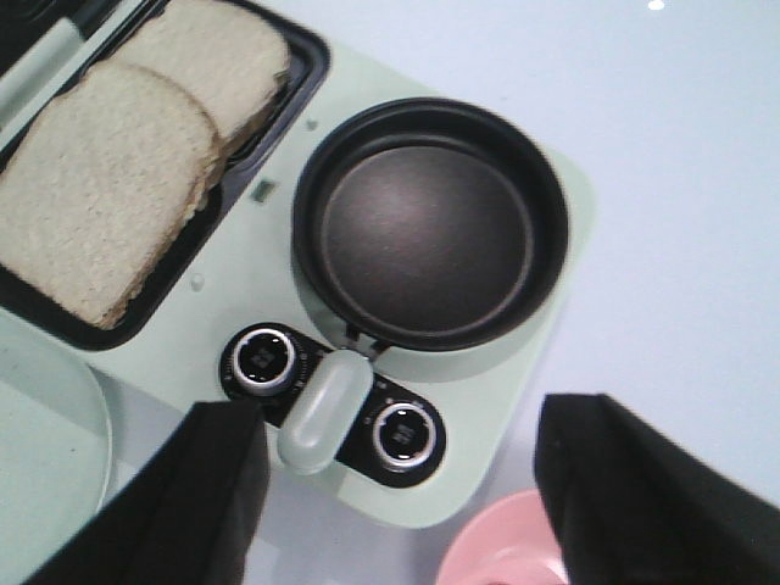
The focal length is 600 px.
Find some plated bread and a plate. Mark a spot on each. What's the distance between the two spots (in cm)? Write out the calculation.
Plated bread: at (115, 165), depth: about 33.5 cm
Plate: at (55, 427), depth: about 35.9 cm
Gap across the image: about 15.8 cm
Depth gap = 35.9 - 33.5 = 2.4 cm
Total distance = sqrt(gap across the image^2 + depth gap^2) = sqrt(15.8^2 + 2.4^2) = 16.0 cm
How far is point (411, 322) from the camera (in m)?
0.345
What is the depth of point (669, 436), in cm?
39.6
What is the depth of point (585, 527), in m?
0.086
